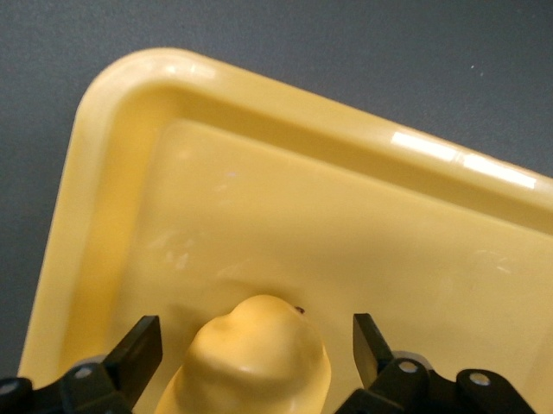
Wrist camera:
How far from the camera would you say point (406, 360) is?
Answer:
107 mm
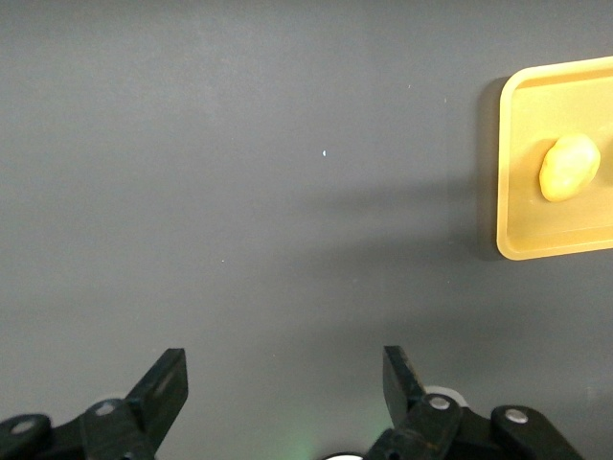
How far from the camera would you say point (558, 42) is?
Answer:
482 mm
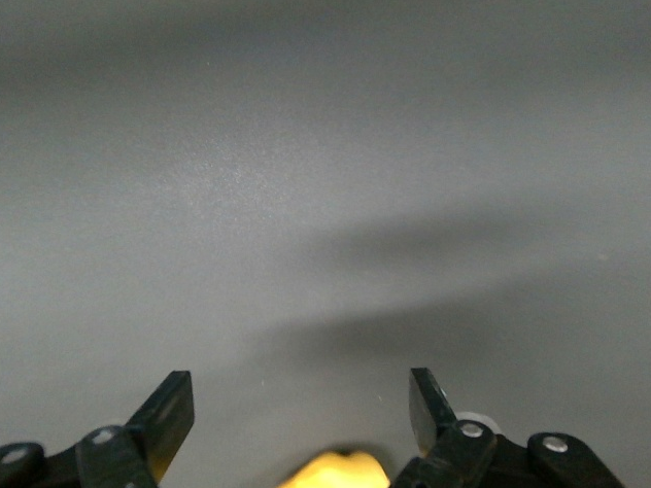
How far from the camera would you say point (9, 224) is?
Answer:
278 mm
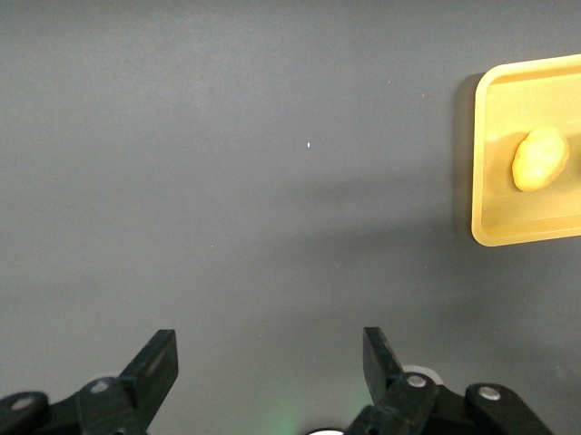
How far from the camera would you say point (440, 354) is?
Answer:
635 mm
